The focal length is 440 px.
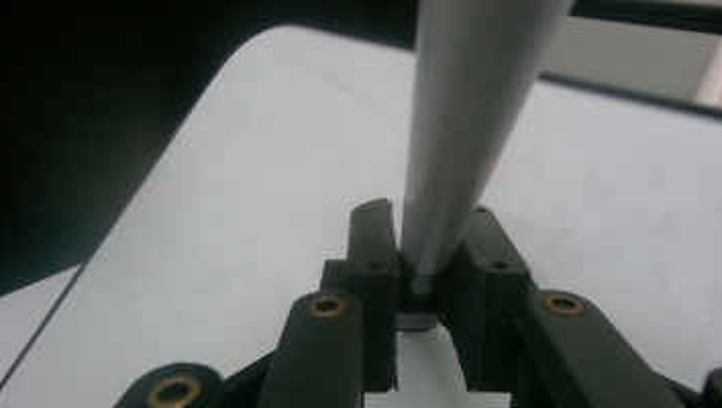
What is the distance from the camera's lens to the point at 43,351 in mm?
192

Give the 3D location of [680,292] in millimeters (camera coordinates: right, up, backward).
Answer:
(71, -20, -94)

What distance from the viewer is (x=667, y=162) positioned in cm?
10.6

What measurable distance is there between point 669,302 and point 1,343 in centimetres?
42.3

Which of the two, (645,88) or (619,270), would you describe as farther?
(645,88)

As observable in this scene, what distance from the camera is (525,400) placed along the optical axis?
72 mm

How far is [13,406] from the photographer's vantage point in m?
0.186

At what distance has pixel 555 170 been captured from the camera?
11.8cm

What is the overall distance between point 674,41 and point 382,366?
1440mm

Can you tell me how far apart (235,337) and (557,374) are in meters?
0.112

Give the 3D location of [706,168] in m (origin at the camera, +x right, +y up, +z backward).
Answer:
(0.082, 0.008, -0.102)

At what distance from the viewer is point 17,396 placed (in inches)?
7.39

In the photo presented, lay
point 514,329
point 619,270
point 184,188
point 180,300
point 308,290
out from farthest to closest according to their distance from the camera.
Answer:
point 184,188, point 180,300, point 308,290, point 619,270, point 514,329

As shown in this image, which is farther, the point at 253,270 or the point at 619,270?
the point at 253,270

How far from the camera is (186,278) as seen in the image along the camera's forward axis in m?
0.168

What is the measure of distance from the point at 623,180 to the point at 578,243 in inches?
0.78

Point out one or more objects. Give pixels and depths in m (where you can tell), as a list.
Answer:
- grey-white marker [468,90]
- board [253,172]: 0.174 m

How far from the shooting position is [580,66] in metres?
1.330
